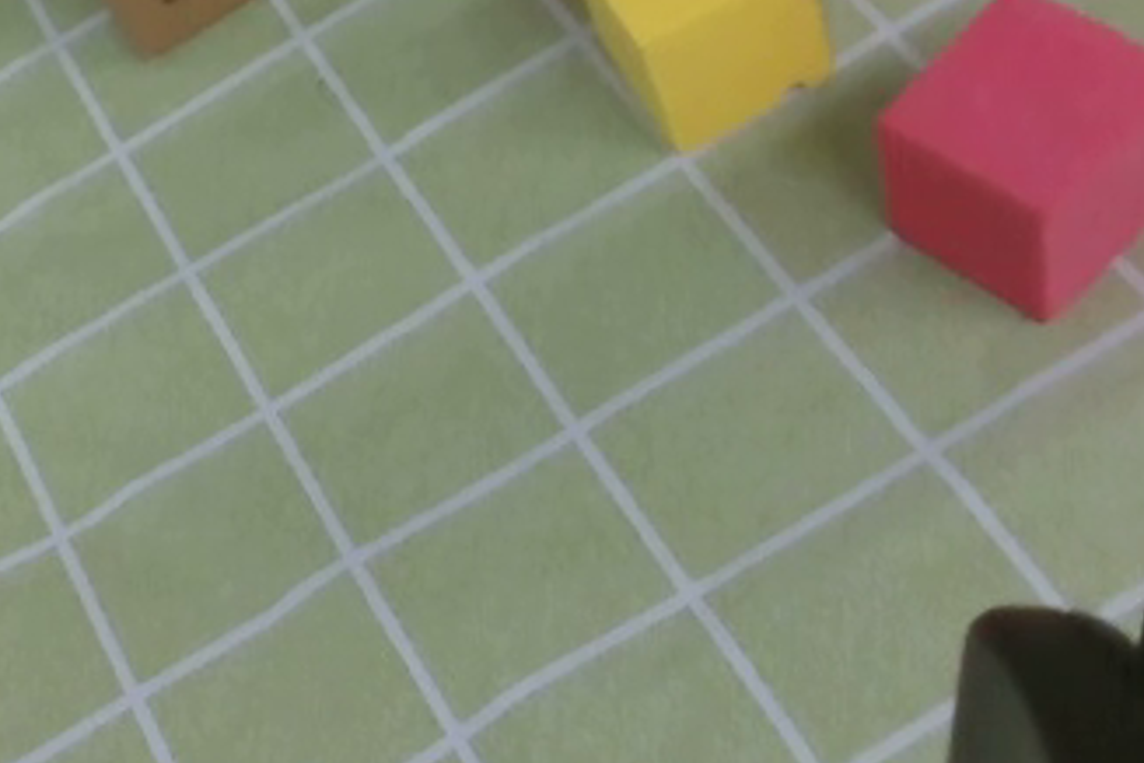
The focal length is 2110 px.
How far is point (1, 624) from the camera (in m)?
0.426
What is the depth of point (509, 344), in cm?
42.7
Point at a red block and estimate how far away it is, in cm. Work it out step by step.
Position in the image: (1033, 148)
Edge pixels: (932, 253), (1138, 47)
Span in pixels = √((1138 − 932)² + (253 − 47)²) = 291 px
Real span ≈ 5.2 cm
Distance = focal length × real span ÷ span in pixels = 2110 × 5.2 ÷ 291 = 37.7 cm
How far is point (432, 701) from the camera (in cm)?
38.9
